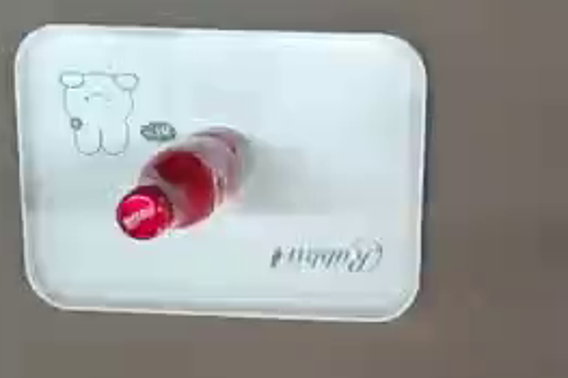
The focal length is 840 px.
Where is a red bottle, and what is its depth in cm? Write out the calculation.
Position in the image: (195, 173)
Endpoints: (162, 152), (205, 217)
Span in pixels = √((205 - 162)² + (217 - 152)²) = 78 px
True span ≈ 5.0 cm
Depth = focal length · true span / span in pixels = 840 · 5.0 / 78 = 53.8 cm
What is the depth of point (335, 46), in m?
0.622
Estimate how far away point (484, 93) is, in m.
0.630
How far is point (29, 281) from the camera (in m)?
0.664
